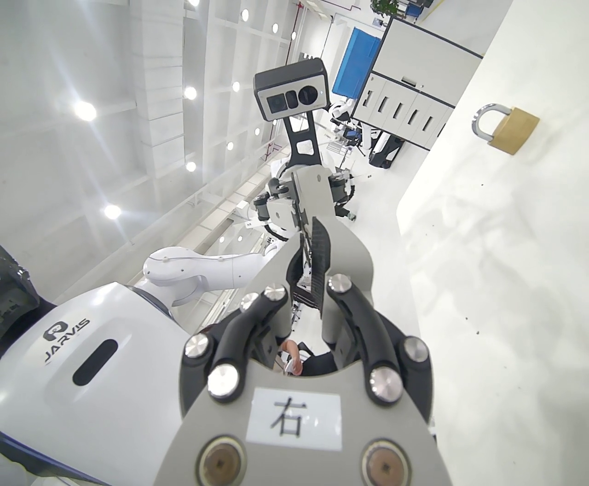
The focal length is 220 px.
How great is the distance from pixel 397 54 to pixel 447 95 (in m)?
0.420

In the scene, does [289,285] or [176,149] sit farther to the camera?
[176,149]

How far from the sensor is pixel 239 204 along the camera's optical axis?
630.6 cm

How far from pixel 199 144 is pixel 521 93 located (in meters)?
5.502

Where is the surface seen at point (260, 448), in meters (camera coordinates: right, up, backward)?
(-0.010, -0.054, -0.050)

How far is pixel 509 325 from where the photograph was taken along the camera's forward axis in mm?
183

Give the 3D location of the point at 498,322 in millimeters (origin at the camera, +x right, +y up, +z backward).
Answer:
(181, -85, -195)

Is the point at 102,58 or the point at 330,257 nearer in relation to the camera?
the point at 330,257

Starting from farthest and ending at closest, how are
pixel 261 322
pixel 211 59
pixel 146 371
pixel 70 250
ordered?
pixel 211 59 → pixel 70 250 → pixel 146 371 → pixel 261 322

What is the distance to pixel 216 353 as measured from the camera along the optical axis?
0.065 meters

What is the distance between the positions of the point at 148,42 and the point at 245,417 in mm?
4756

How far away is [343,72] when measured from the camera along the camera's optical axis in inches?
62.80

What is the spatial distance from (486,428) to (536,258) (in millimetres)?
149

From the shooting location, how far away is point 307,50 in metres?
5.681

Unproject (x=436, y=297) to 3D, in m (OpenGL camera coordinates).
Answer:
(0.186, -0.091, -0.299)

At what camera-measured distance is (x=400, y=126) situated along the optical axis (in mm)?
1548

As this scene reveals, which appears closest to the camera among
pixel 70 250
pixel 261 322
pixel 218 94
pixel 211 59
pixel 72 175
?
pixel 261 322

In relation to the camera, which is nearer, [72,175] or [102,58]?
[102,58]

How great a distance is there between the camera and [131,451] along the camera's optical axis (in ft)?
0.863

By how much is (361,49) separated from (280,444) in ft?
6.630

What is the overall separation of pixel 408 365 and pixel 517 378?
0.182 meters

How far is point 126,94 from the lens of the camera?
10.501ft

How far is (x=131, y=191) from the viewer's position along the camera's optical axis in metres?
3.986
